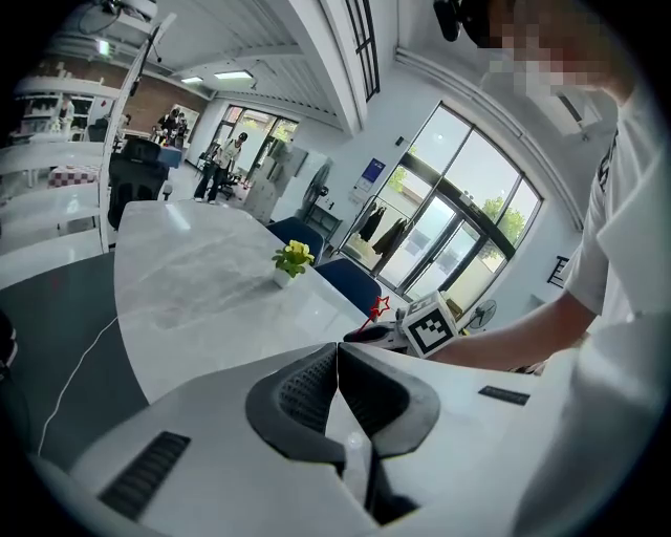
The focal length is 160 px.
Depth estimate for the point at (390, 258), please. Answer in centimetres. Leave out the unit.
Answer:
387.1
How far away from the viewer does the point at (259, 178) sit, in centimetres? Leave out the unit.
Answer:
332.8
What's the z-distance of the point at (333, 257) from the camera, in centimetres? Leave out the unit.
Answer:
366.3
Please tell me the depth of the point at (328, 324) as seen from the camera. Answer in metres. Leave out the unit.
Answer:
0.506
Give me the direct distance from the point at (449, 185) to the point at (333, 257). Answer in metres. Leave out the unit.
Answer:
3.261
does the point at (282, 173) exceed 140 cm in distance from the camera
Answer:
yes
